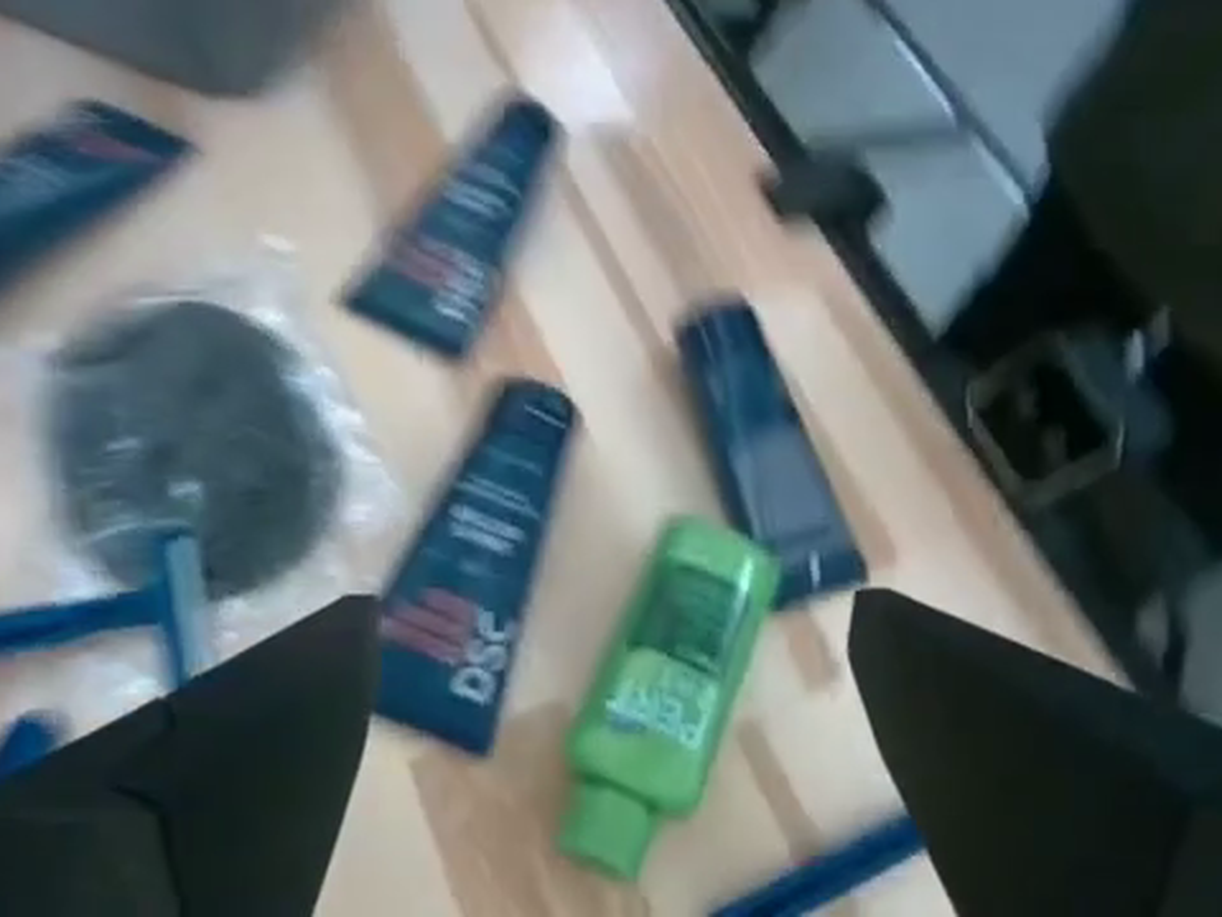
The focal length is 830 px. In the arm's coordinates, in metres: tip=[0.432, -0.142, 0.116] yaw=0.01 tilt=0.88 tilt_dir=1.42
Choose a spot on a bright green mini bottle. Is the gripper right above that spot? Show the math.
Bright green mini bottle: at (660, 689)
Going straight down, the gripper lands at: (500, 776)
Gap right in the image ≈ 0.039 m
Gap up in the image ≈ 0.019 m
Image right, in the arm's axes = (cos(yaw), sin(yaw)) = (cos(0.01), sin(0.01)) = (1.000, 0.010)
Image up, in the arm's axes = (-sin(yaw), cos(yaw)) = (-0.010, 1.000)
Move = gap right · image right + gap up · image up = 0.039 · (1.000, 0.010) + 0.019 · (-0.010, 1.000) = (0.039, 0.019) m
New position = tip + move = (0.432, -0.142) + (0.039, 0.019) = (0.471, -0.123) m
Length of the move = √(0.039² + 0.019²) = 0.043 m
Lined up (within 0.02 m)? 0.043 ≥ 0.02, so no
